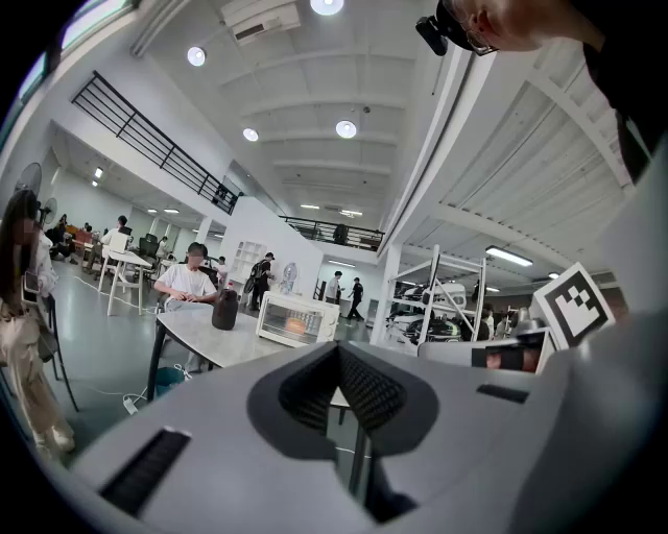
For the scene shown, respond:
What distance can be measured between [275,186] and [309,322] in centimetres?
720.4

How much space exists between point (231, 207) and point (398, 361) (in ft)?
20.67

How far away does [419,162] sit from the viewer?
1576 mm

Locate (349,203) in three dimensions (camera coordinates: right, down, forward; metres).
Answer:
(0.653, -2.651, 6.582)

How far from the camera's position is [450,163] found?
109.4 cm

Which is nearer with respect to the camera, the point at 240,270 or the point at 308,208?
the point at 240,270

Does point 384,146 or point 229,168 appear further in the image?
point 229,168

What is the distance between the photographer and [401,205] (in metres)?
2.51

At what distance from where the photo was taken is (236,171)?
4.72 m

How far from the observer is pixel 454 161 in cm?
104.8

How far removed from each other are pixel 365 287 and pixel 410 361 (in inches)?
242.18

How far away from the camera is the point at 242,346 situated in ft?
1.98

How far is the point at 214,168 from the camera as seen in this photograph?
146.64 inches

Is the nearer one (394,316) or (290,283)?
(290,283)

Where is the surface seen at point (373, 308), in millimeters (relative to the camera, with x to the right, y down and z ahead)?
(1512, 1711, 5865)

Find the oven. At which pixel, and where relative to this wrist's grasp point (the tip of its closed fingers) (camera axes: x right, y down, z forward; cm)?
[299,318], offset (-20.4, 25.1, 72.8)

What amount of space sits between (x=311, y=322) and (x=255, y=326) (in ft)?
1.28

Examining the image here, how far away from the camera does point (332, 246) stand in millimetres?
6041
